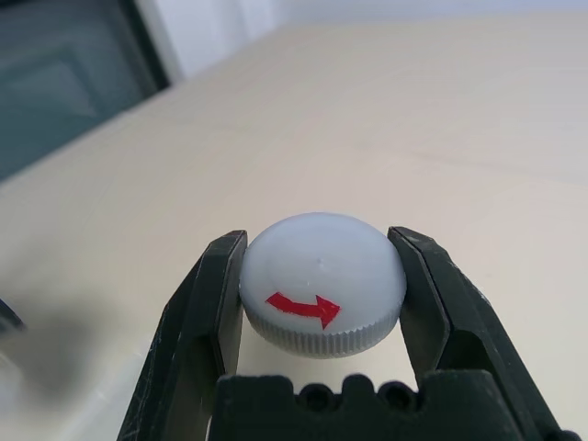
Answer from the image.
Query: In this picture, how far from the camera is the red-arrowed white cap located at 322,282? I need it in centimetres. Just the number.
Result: 9.7
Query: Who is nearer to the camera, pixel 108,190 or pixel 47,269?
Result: pixel 47,269
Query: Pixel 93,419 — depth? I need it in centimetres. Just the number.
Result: 29.2
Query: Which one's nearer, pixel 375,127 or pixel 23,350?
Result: pixel 23,350
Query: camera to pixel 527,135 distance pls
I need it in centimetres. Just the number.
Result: 45.9
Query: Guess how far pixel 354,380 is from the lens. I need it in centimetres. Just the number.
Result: 6.5
